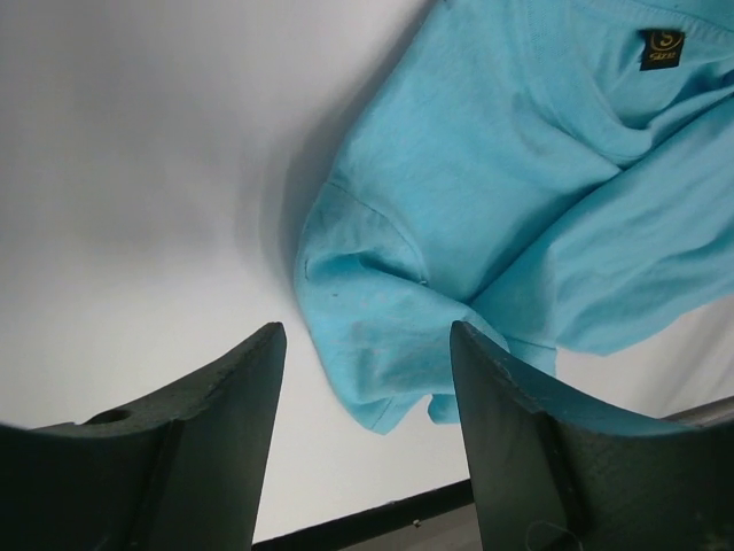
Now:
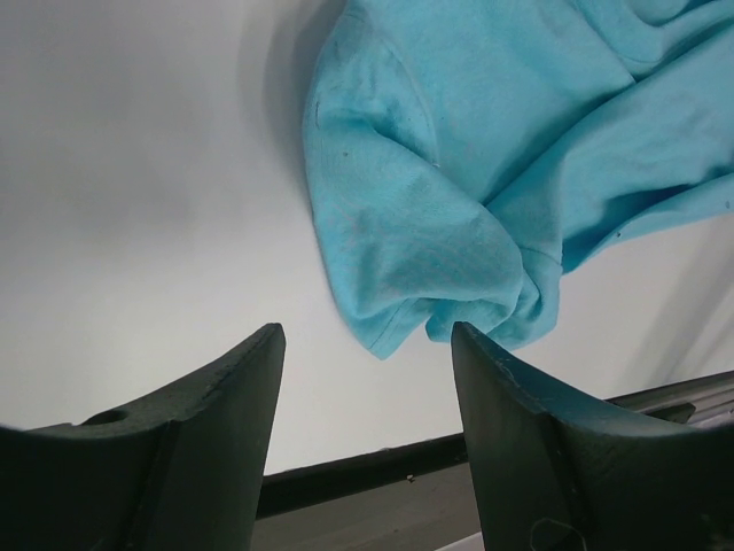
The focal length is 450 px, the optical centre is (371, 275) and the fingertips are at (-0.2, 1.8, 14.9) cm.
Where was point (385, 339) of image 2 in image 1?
[384, 418]
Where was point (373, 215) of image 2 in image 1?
[365, 326]
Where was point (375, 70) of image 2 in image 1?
[358, 229]
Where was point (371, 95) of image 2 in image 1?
[356, 246]
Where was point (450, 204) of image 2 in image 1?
[436, 315]
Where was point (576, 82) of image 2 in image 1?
[562, 181]
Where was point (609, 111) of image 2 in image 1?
[597, 201]
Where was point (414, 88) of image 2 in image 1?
[398, 230]
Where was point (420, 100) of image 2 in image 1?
[405, 237]
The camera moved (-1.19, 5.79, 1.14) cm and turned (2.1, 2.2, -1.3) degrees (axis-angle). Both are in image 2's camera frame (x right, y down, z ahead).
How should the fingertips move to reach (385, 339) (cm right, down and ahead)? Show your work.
Same point in image 1: (384, 418)
Lens distortion: small
Corrected for the turn = (384, 418) rotated by (-2.1, -2.2, 1.3) degrees = (363, 436)
Shift in y = 436 − 339 = 97 px
Pixels from centre = 436 − 275 = 161 px
Depth = (focal length × move down − pixels from centre × move ahead) / shift = (450 × 5.79 − 161 × 1.14) / 97 = (2605.5 − 183.54) / 97 = 2421.96 / 97 = 25.0 cm
Right of the camera = (x − centre x) × depth / focal length = (385 − 371) × 25.0 / 450 = 0.8 cm
Down from the camera = (y − centre y) × depth / focal length = (339 − 275) × 25.0 / 450 = 3.6 cm
From the fingertips = (right, down, depth) − fingertips = (0.8, 3.6, 25.0) − (-0.2, 1.8, 14.9) = (1.0, 1.8, 10.1) cm
Is that point where the fingertips would close? no
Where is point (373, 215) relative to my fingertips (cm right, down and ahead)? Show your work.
Same point in image 1: (365, 326)
Lens distortion: small
Corrected for the turn = (365, 326) rotated by (-2.1, -2.2, 1.3) degrees = (346, 343)
Shift in y = 343 − 215 = 128 px
Pixels from centre = 343 − 275 = 68 px
Depth = (focal length × move down − pixels from centre × move ahead) / shift = (450 × 5.79 − 68 × 1.14) / 128 = (2605.5 − 77.52) / 128 = 2527.98 / 128 = 19.7 cm
Right of the camera = (x − centre x) × depth / focal length = (373 − 371) × 19.7 / 450 = 0.1 cm
Down from the camera = (y − centre y) × depth / focal length = (215 − 275) × 19.7 / 450 = -2.6 cm
From the fingertips = (right, down, depth) − fingertips = (0.1, -2.6, 19.7) − (-0.2, 1.8, 14.9) = (0.3, -4.4, 4.8) cm
Is that point where the fingertips would close? no
